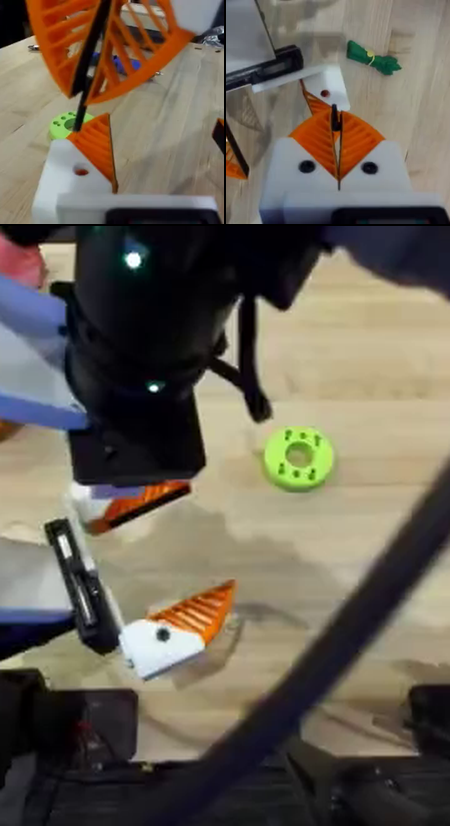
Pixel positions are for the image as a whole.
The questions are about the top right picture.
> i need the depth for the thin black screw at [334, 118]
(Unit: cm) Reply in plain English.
The depth of the thin black screw at [334, 118] is 18.7 centimeters.
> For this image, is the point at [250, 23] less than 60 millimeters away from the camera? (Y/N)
N
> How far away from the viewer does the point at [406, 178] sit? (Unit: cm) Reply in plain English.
The range from the camera to the point at [406, 178] is 13.0 centimeters.
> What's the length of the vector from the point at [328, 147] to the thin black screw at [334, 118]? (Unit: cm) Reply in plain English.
Measured in 3D, the distance from the point at [328, 147] to the thin black screw at [334, 118] is 3.0 centimeters.
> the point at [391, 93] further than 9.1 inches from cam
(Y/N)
Y
